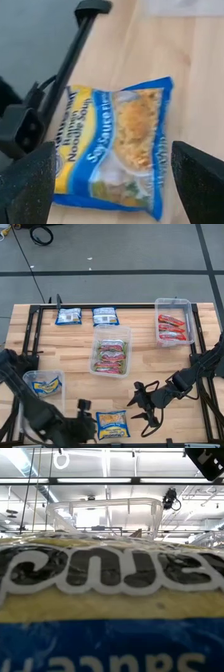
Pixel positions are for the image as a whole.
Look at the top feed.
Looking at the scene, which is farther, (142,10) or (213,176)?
(142,10)

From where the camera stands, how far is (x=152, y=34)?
368 millimetres

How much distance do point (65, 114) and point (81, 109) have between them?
0.020 m

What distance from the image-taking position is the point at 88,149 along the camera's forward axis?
235 mm

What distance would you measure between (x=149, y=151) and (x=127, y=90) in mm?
68

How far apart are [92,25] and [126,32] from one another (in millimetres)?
60

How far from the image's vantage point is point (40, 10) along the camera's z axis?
1899mm

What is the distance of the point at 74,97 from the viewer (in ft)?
0.901

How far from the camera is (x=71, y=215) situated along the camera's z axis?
0.795 feet

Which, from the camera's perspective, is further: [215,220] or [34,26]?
[34,26]

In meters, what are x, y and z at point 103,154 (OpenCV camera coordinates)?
(-0.008, 0.037, 0.232)

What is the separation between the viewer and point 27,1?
2.002 m

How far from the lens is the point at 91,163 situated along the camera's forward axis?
0.745 feet

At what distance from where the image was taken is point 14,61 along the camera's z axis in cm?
160.8

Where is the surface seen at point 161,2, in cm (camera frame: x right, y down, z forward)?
(7.5, -16.8, 40.2)

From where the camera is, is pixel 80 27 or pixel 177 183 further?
pixel 80 27

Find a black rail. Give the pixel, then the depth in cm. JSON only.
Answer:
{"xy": [73, 54], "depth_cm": 37.0}

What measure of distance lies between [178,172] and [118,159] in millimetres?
132
